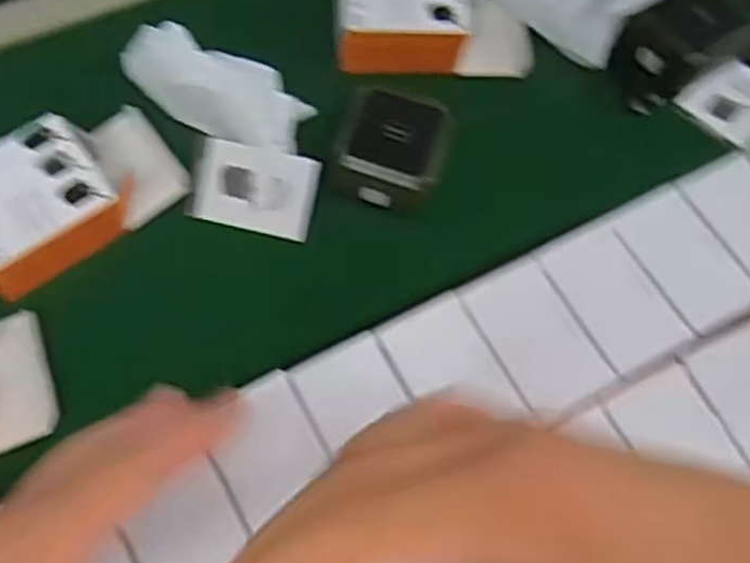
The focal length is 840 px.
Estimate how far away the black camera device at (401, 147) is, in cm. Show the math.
Opposite edges: (406, 93), (375, 206)
Real span: about 10.1 cm
Span in pixels = sqrt((406 - 375)^2 + (206 - 93)^2) = 117 px
Distance from the camera = focal length * real span / span in pixels = 840 * 10.1 / 117 = 72.5 cm
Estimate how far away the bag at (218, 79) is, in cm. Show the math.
Opposite edges: (125, 46), (297, 127)
Real span: about 16.3 cm
Span in pixels = sqrt((297 - 125)^2 + (127 - 46)^2) = 190 px
Distance from the camera = focal length * real span / span in pixels = 840 * 16.3 / 190 = 72.1 cm
